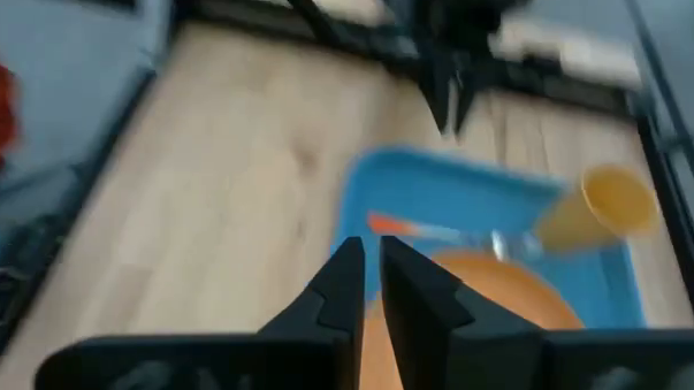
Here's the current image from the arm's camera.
how much deeper in the frame is point (84, 35) than point (12, 274)
A: 7 inches
B: 14 inches
A

how much deeper in the frame is point (546, 284) than point (123, 305)
A: 2 inches
B: 1 inch
A

how much deeper in the frame is point (289, 160) than point (372, 311)
A: 2 inches
B: 1 inch
C: 4 inches
C

Checking: how far is the plate @ (515, 289) from my camera right now?
A: 71 inches
B: 34 inches
C: 17 inches
C

Determine the distance from the plate @ (515, 289) to point (84, 35).
A: 25 inches
B: 41 inches
A

How far away does point (434, 63) sit from the point where this was shot?
A: 7 inches
B: 4 inches
C: 14 inches
C

